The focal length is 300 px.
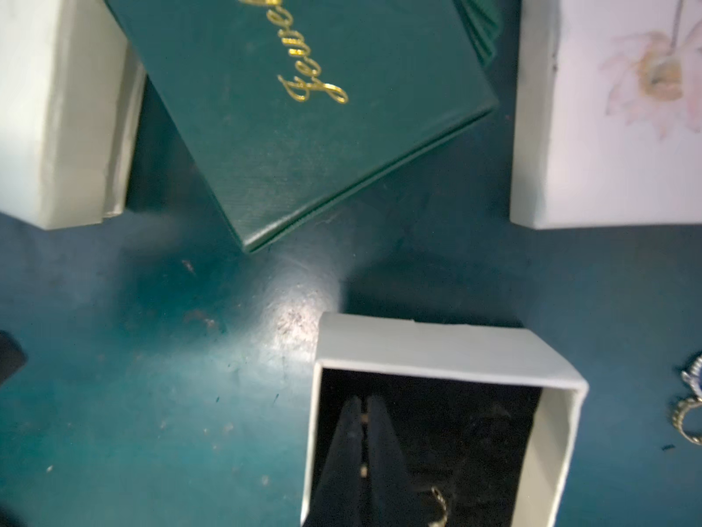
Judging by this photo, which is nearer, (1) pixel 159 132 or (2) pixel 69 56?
(2) pixel 69 56

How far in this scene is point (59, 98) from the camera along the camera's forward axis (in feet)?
0.290

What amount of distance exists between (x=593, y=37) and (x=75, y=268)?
8.42 inches

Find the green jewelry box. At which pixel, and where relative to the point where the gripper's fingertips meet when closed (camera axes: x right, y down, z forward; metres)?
(301, 114), offset (-0.021, -0.088, -0.012)

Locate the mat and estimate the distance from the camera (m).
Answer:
(142, 388), 0.146 m

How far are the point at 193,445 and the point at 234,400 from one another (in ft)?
0.109

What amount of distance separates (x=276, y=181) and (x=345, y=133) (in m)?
0.024

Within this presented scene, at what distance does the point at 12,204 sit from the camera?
0.310ft

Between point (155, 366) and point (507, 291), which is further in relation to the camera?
point (155, 366)

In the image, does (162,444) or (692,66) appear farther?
(162,444)

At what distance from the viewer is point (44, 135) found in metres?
0.090

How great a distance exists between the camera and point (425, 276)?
122mm

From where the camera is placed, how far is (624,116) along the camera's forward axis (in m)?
0.085

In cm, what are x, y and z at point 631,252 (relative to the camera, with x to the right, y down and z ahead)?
(11.0, -0.4, 11.3)

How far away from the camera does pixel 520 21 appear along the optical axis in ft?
0.335

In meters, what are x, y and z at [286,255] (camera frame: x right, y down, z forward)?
(-0.027, -0.003, 0.127)

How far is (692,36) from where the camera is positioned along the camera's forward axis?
0.261 feet

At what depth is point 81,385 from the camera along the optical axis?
149mm

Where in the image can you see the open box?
[438, 356]

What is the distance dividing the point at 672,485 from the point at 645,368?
0.054 metres
